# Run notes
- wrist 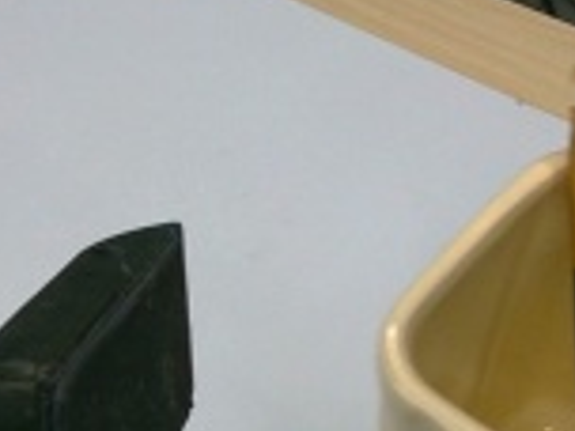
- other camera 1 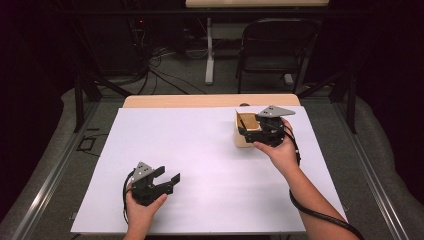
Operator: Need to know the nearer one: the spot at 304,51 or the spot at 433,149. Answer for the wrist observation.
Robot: The spot at 433,149
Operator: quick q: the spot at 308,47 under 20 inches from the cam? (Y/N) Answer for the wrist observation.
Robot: Y
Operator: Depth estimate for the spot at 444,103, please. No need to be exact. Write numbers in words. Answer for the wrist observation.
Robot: Fifteen inches
